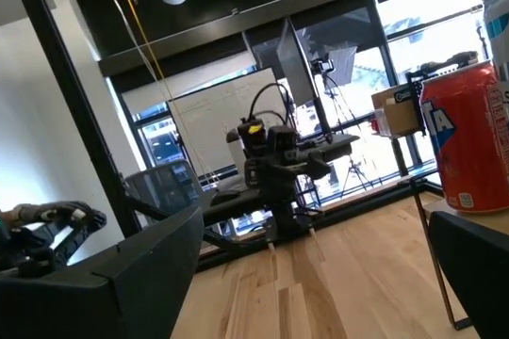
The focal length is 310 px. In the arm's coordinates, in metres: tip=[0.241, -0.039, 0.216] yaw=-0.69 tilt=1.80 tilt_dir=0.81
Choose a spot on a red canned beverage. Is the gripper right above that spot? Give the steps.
Red canned beverage: at (461, 98)
Going straight down, the gripper lands: below the picture
Error right in the picture ≈ 0.133 m
Error up in the picture ≈ 0.140 m
Picture right, in the arm's axes = (cos(yaw), sin(yaw)) = (cos(-0.69), sin(-0.69)) = (0.771, -0.637)
Picture up, in the arm's axes = (-sin(yaw), cos(yaw)) = (0.637, 0.771)
Move = error right * picture right + error up * picture up = 0.133 * (0.771, -0.637) + 0.140 * (0.637, 0.771) = (0.192, 0.023) m
Goal = tip + move = (0.241, -0.039) + (0.192, 0.023) = (0.433, -0.016) m
Length of the move = sqrt(0.192^2 + 0.023^2) = 0.193 m
Lined up (within 0.02 m)? 0.193 >= 0.02, so no
